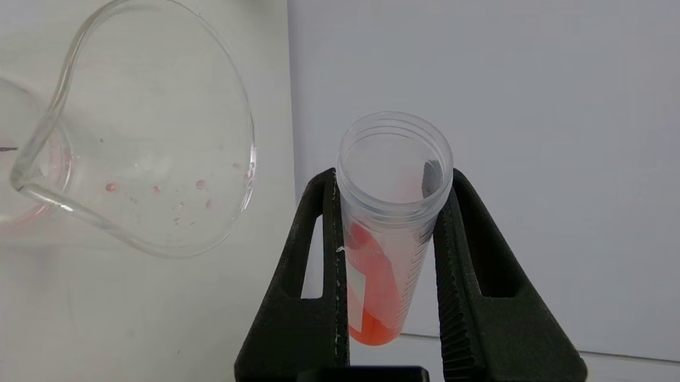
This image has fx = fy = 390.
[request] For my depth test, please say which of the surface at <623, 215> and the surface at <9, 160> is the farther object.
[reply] the surface at <623, 215>
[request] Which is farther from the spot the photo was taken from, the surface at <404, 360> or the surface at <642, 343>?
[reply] the surface at <404, 360>
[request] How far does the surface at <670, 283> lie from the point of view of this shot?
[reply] about 30.3 centimetres
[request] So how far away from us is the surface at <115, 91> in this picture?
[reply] about 21.9 centimetres
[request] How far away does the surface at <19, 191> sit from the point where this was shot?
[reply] about 16.8 centimetres
